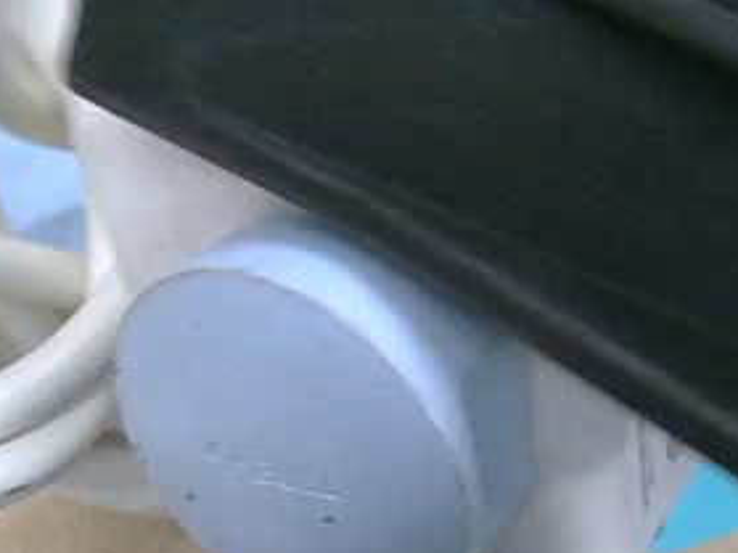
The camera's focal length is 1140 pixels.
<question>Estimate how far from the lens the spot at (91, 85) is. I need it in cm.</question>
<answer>9.2</answer>
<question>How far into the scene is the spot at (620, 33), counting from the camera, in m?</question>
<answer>0.076</answer>
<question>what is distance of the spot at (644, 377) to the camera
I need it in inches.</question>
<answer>3.0</answer>
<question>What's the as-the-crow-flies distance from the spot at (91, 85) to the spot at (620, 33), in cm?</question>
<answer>4.2</answer>
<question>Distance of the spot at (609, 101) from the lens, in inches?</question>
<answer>3.0</answer>
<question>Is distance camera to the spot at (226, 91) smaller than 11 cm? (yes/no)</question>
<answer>yes</answer>
